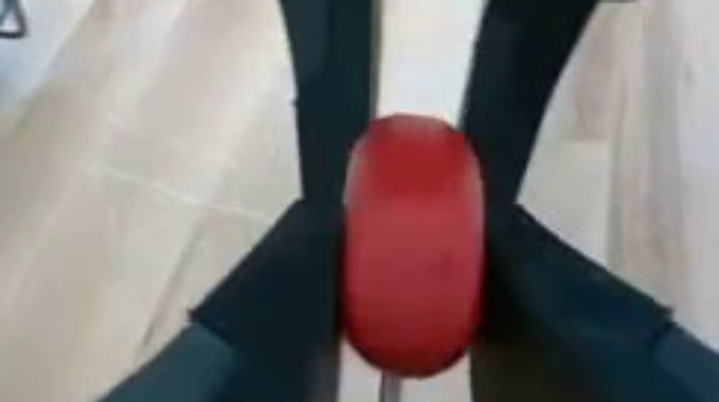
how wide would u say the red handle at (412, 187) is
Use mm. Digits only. 13
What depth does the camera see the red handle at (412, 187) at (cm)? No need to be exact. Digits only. 9
